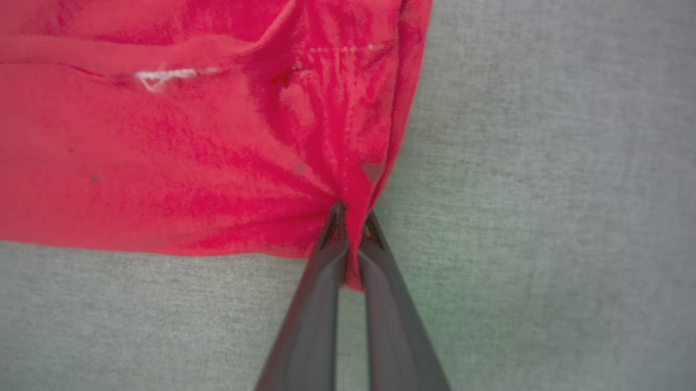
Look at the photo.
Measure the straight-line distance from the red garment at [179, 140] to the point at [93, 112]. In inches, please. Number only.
1.3
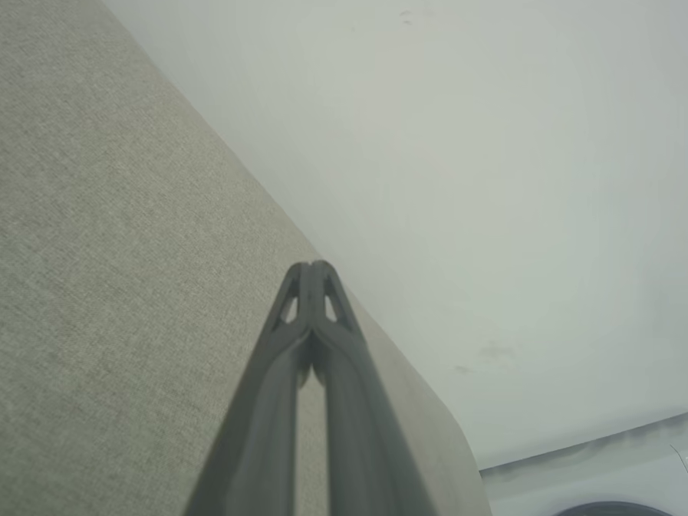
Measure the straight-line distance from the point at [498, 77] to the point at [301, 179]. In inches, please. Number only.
13.6
